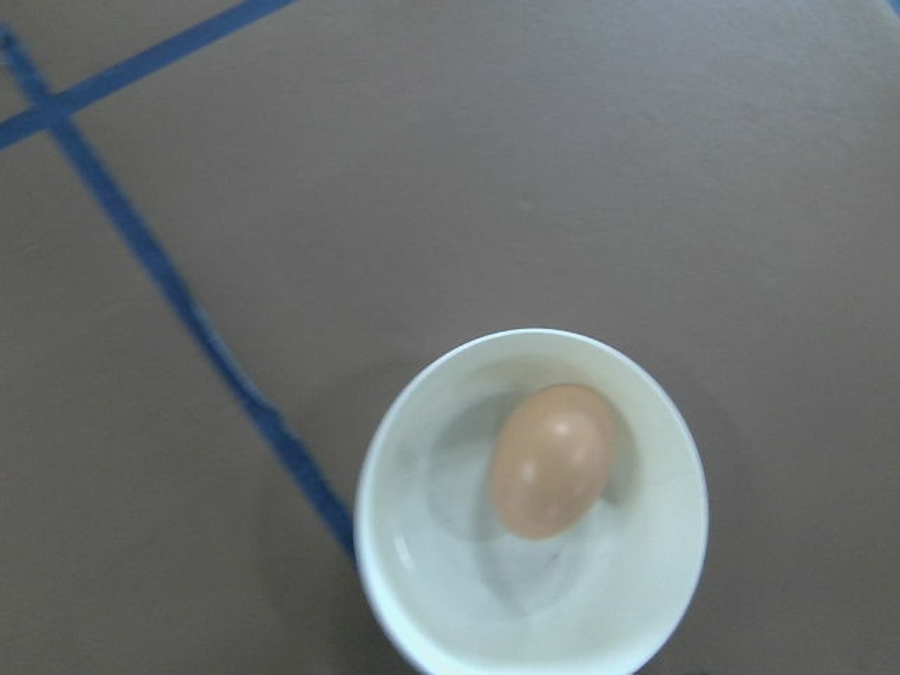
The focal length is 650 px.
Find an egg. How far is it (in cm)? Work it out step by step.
Position in the image: (551, 464)
Opposite edges: (543, 538), (560, 385)
Apparent size = √((560 - 543)² + (538 - 385)²) = 154 px
Physical size ≈ 5.4 cm
Distance from the camera = focal length × physical size / apparent size = 650 × 5.4 / 154 = 22.8 cm
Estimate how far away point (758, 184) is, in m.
0.320
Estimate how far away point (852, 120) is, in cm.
34.1
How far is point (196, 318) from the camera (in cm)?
25.1
